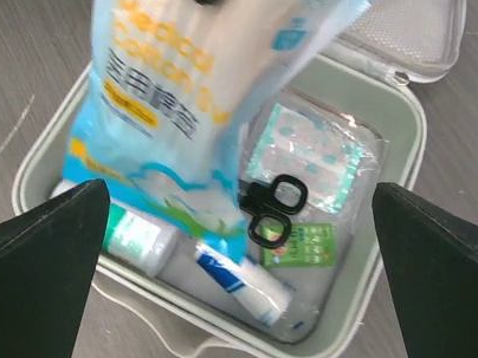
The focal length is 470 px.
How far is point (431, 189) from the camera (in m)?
0.42
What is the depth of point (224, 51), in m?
0.14
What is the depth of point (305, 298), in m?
0.37
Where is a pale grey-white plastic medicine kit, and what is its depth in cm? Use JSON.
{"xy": [406, 39], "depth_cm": 37.6}
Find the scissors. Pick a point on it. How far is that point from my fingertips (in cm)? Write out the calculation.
Where the fingertips would meet: pixel (238, 192), depth ≈ 14.9 cm
Scissors: pixel (258, 201), depth ≈ 38.1 cm
Ahead = object depth - fingertip depth = 38.1 - 14.9 = 23.2 cm
Right of the fingertips ≈ 1.3 cm
Down from the fingertips ≈ 3.5 cm
Total distance = sqrt(ahead^2 + right^2 + down^2) = sqrt(23.2^2 + 1.3^2 + 3.5^2) = 23.5 cm
